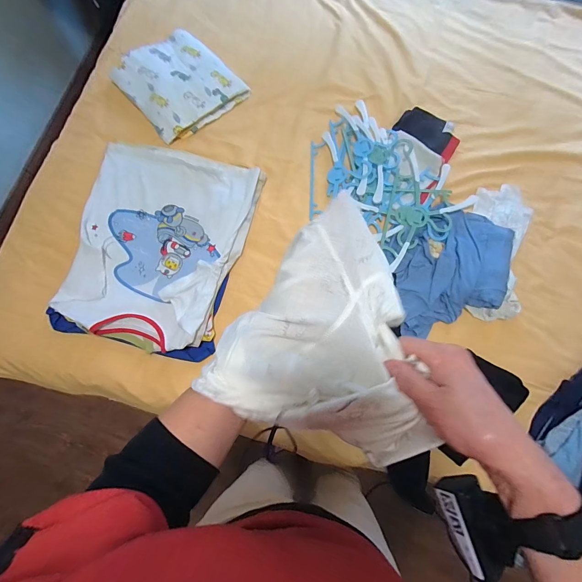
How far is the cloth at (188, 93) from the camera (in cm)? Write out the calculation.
Opposite edges: (143, 45), (210, 123)
Physical size ≈ 29.1 cm
Size in pixels = √((210 − 143)² + (123 − 45)²) = 103 px
Focal length ≈ 320 px
Depth = focal length × physical size ÷ size in pixels = 320 × 29.1 ÷ 103 = 90.4 cm
